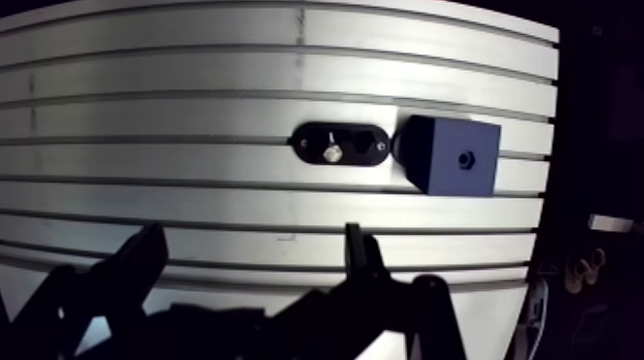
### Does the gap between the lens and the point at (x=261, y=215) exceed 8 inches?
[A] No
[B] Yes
[B]

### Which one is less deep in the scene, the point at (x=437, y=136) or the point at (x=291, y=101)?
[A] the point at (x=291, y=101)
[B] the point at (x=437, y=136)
[B]

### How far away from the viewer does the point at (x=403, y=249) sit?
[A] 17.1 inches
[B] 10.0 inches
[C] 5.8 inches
[A]

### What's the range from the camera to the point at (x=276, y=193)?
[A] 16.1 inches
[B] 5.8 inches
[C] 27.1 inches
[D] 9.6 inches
[A]

